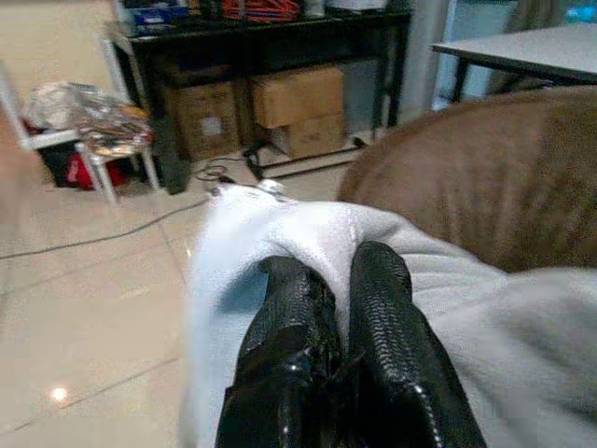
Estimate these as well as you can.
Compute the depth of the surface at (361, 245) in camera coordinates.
About 3.4 inches

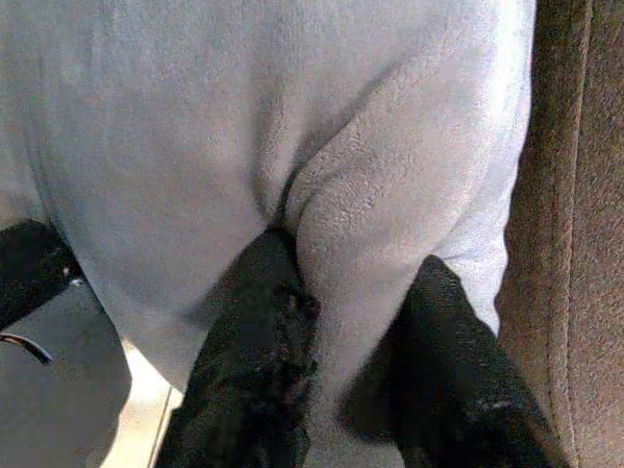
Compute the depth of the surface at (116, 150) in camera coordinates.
About 4.1 inches

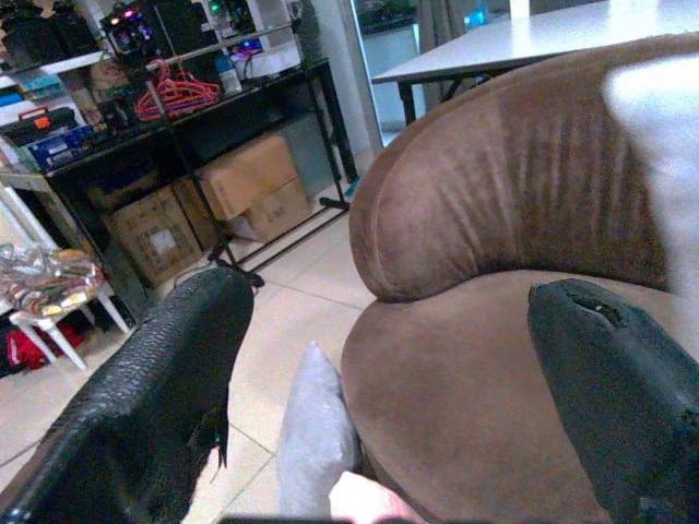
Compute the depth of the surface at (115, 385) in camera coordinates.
About 2.4 inches

